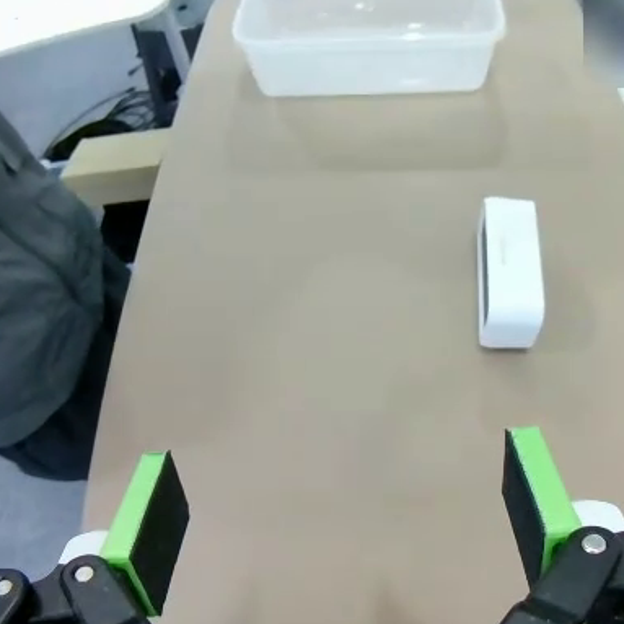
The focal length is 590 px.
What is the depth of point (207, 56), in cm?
81.0
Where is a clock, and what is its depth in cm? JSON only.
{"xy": [510, 272], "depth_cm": 49.6}
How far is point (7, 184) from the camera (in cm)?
56.7
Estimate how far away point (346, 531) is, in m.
0.462
